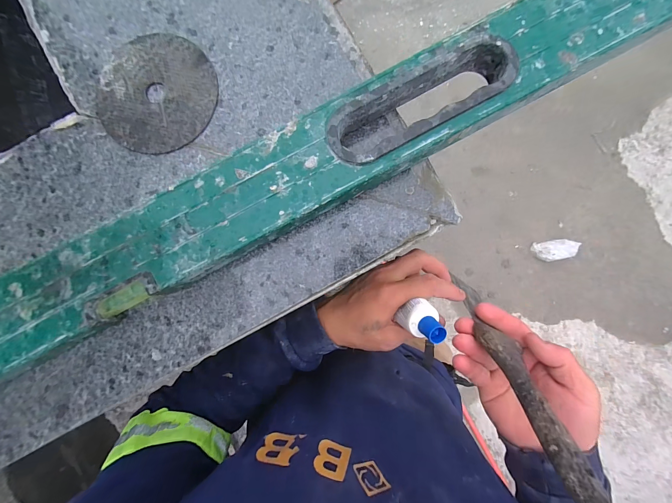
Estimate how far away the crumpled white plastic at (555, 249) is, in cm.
131.5
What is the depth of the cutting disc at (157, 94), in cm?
21.5
